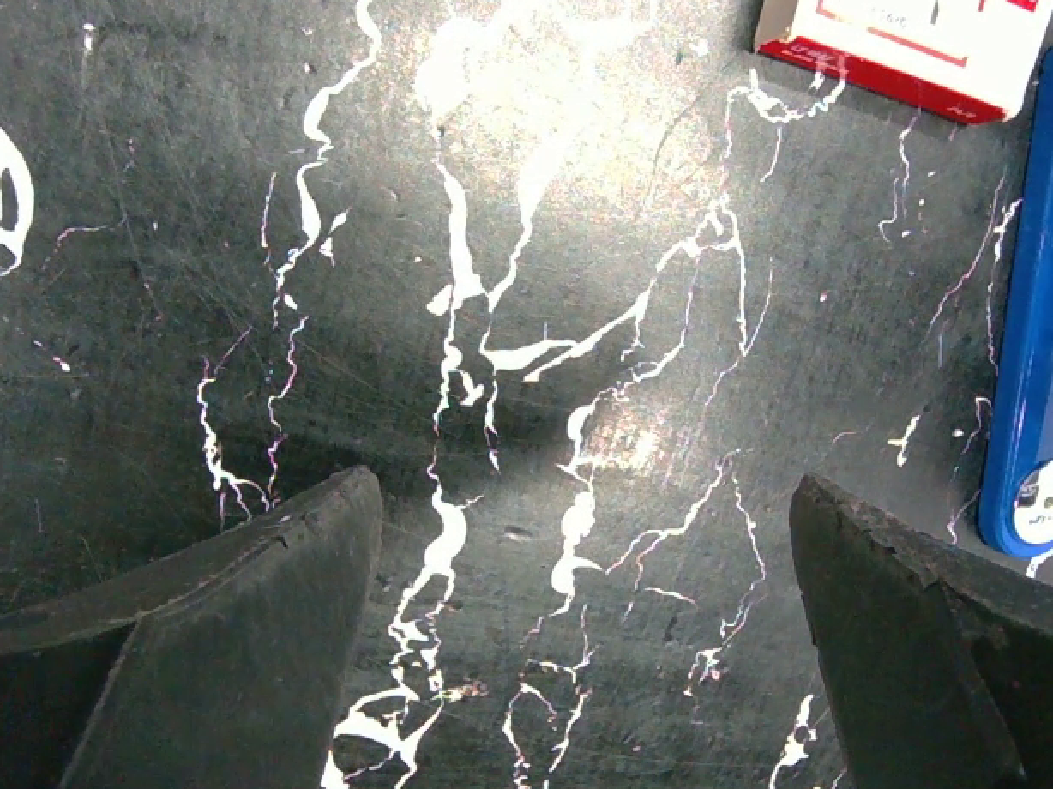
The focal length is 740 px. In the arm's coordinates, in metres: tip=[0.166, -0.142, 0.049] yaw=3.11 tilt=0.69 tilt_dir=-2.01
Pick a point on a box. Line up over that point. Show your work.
Box: pixel (932, 42)
Spot straight below the gripper: (537, 436)
Error right in the picture ≈ 0.089 m
Error up in the picture ≈ 0.093 m
Picture right, in the arm's axes = (cos(yaw), sin(yaw)) = (cos(3.11), sin(3.11)) = (-1.000, 0.032)
Picture up, in the arm's axes = (-sin(yaw), cos(yaw)) = (-0.032, -1.000)
Move = error right · picture right + error up · picture up = 0.089 · (-1.000, 0.032) + 0.093 · (-0.032, -1.000) = (-0.092, -0.090) m
New position = tip + move = (0.166, -0.142) + (-0.092, -0.090) = (0.074, -0.232) m
Distance to move = √((-0.092)² + (-0.090)²) = 0.129 m
Lined up before moving (within 0.02 m)? 0.129 ≥ 0.02, so no
